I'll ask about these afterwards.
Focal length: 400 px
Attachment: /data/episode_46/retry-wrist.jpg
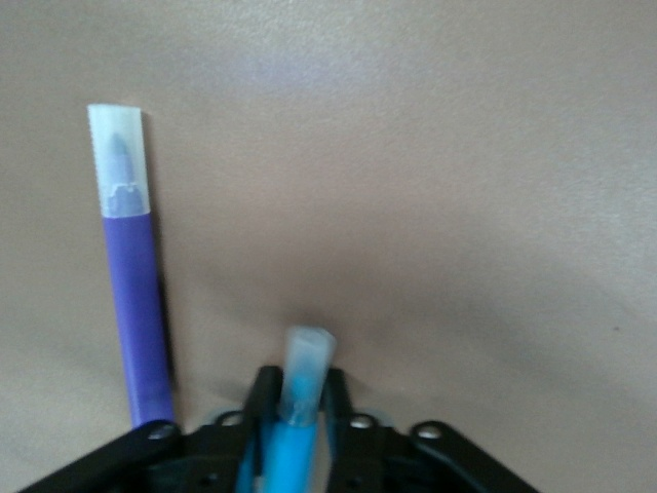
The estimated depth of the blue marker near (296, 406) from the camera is 141 millimetres.
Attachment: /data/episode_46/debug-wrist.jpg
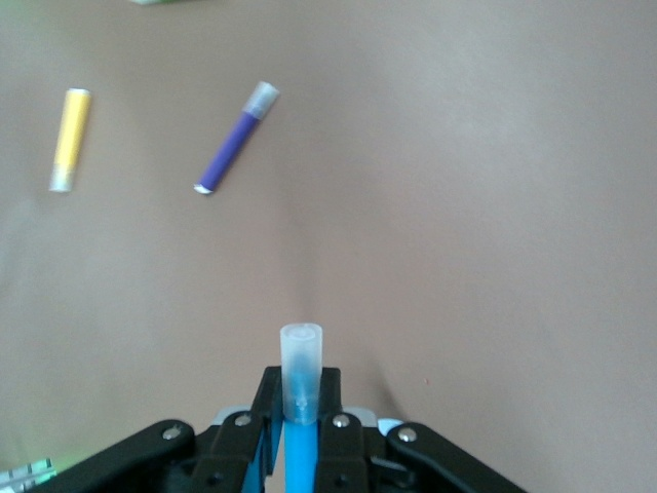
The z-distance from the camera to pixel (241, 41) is 422 millimetres.
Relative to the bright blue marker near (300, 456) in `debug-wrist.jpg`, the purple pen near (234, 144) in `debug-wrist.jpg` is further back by 267 millimetres.
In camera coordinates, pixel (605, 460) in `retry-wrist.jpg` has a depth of 158 millimetres.
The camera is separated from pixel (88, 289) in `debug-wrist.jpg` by 488 millimetres.
